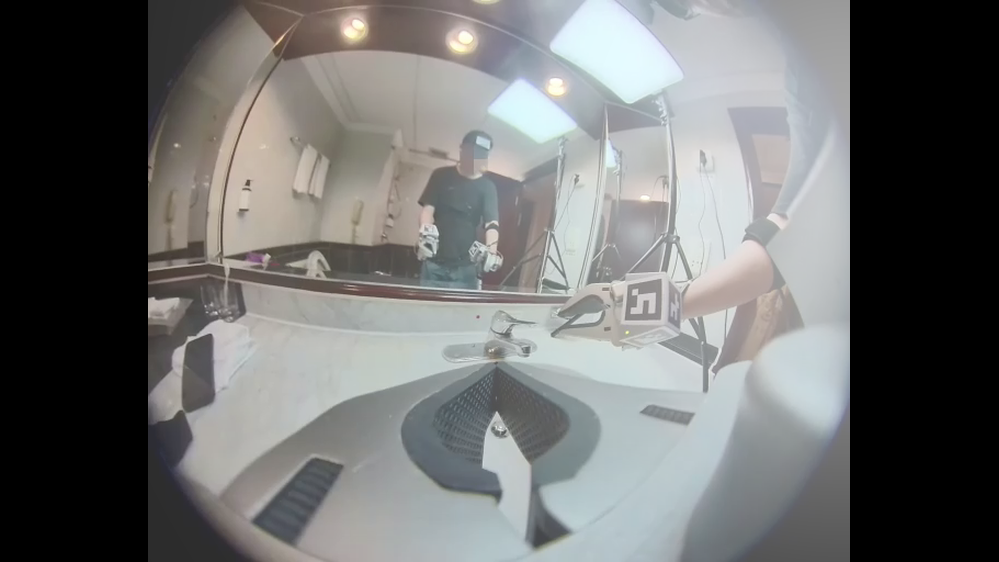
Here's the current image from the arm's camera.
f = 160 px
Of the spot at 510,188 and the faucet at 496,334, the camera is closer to the faucet at 496,334.
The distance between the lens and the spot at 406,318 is 0.398 metres.
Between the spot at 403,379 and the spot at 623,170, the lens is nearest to the spot at 403,379.
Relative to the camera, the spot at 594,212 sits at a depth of 0.881 metres.
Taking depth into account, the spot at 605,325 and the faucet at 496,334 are 0.242 metres apart.
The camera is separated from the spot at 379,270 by 1.681 metres.
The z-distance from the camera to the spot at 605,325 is 0.228 metres.
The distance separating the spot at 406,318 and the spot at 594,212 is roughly 1.108 metres.
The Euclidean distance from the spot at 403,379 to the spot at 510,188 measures 1.986 metres.
